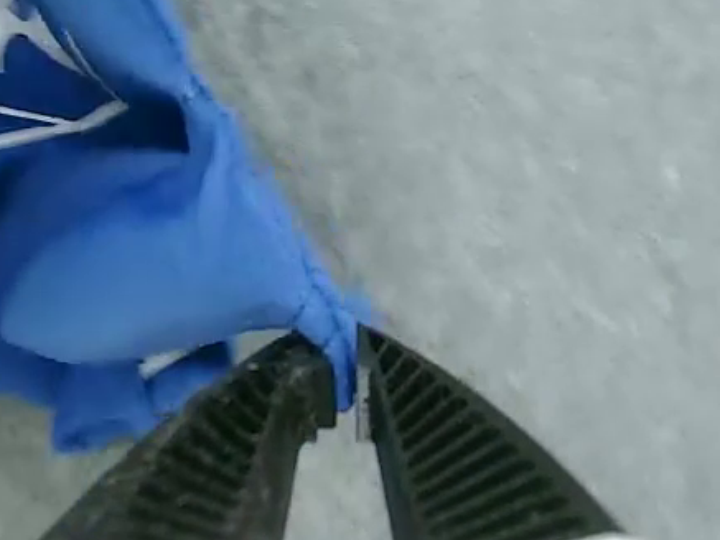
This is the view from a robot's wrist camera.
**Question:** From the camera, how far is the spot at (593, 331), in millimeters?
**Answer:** It's roughly 383 mm from the lens.

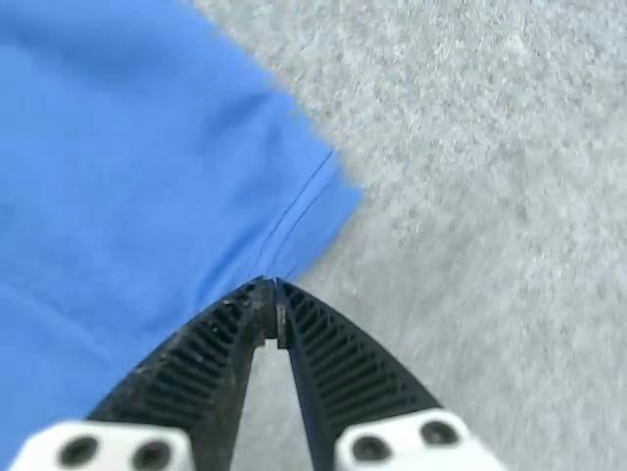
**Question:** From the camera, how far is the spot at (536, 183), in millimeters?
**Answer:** It's roughly 251 mm from the lens.

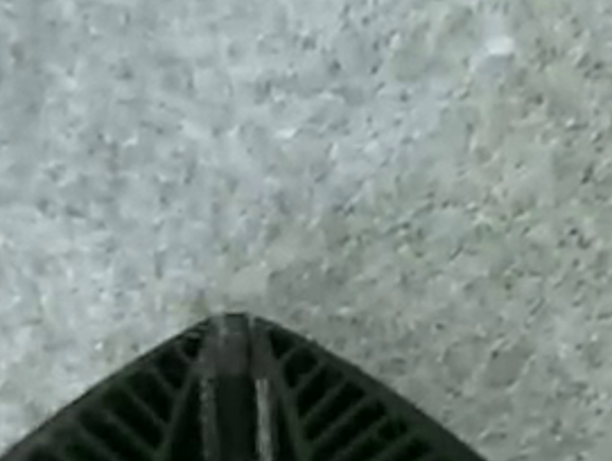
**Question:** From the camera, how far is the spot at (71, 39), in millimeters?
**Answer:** It's roughly 113 mm from the lens.

